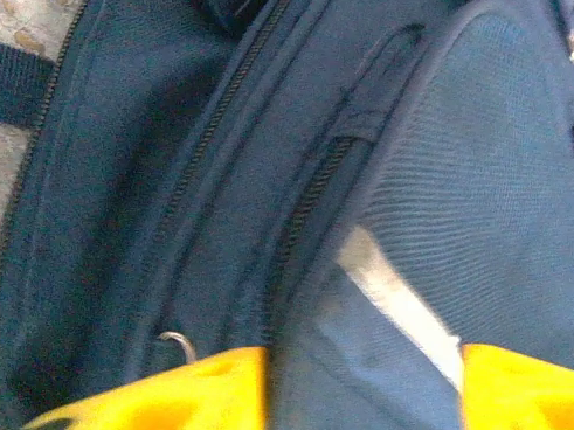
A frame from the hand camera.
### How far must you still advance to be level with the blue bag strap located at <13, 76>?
Roughly 0.077 m.

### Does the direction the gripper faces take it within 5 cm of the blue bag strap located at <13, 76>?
nope

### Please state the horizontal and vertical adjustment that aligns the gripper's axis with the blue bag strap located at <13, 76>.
0.111 m to the left, 0.045 m up.

